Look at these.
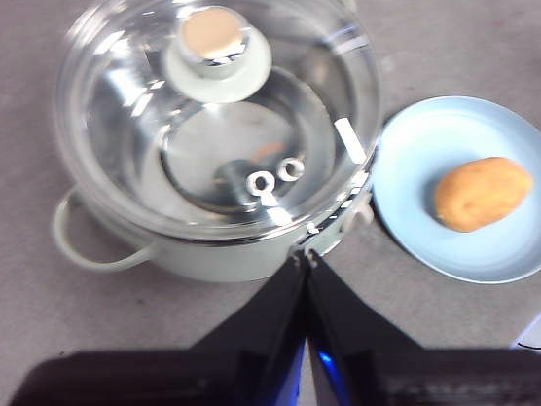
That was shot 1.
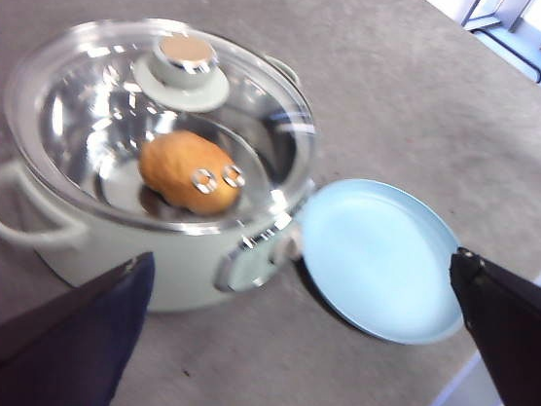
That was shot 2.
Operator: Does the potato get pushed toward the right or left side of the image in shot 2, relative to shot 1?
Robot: left
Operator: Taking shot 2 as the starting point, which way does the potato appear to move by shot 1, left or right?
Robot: right
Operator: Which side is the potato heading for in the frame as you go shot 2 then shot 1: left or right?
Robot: right
